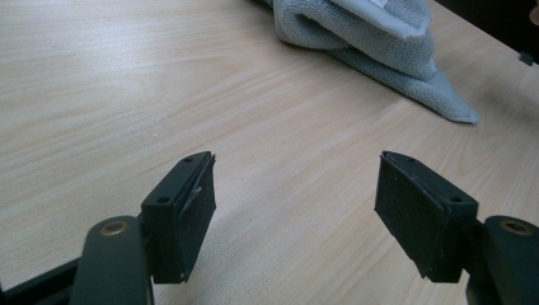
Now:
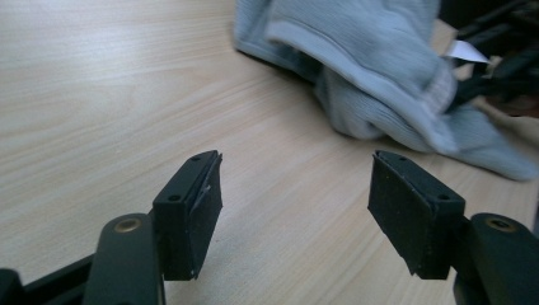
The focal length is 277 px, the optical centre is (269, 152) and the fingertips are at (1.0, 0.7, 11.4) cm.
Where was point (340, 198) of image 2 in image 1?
[361, 188]
